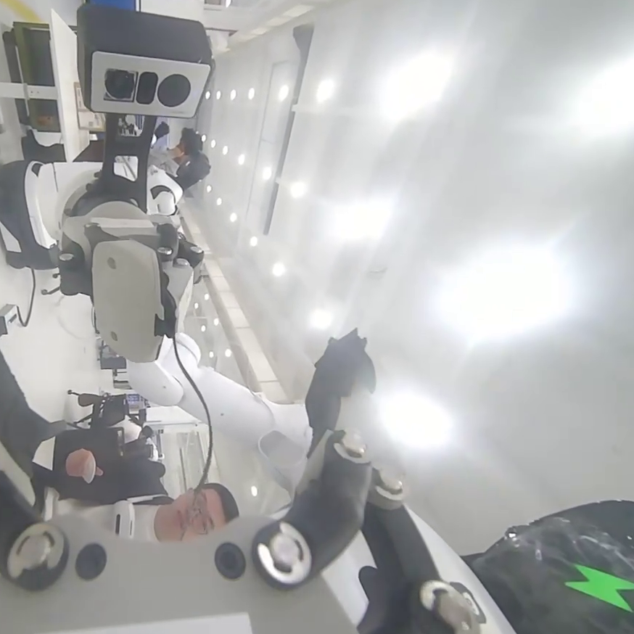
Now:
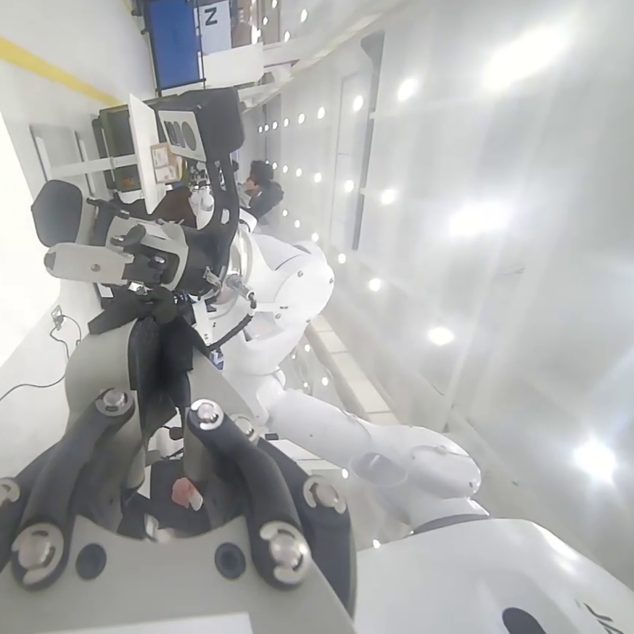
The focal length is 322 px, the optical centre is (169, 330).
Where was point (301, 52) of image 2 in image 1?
[239, 23]
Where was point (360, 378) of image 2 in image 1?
[257, 352]
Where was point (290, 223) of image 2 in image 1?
[213, 200]
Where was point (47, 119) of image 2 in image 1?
out of view
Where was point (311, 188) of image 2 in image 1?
[234, 169]
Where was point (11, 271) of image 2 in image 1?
out of view
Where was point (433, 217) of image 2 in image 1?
[330, 215]
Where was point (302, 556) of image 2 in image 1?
on the gripper
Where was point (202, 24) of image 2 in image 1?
out of view
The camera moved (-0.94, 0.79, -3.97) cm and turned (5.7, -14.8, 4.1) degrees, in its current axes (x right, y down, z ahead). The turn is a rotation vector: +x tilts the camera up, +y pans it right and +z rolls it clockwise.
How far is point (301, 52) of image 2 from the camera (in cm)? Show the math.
Match in image 1: (239, 23)
Lens distortion: small
Without the rotation = (239, 23) rotated by (-5.7, 14.8, -4.1) degrees = (301, 51)
Shift in y = 51 - 52 = -1 px, too small to triangulate
Depth ≈ 524.6 cm
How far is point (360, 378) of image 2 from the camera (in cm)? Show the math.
Match in image 1: (257, 352)
Lens distortion: small
Without the rotation = (257, 352) rotated by (-5.7, 14.8, -4.1) degrees = (360, 379)
Shift in y = 379 - 378 = 1 px, too small to triangulate
Depth ≈ 556.7 cm
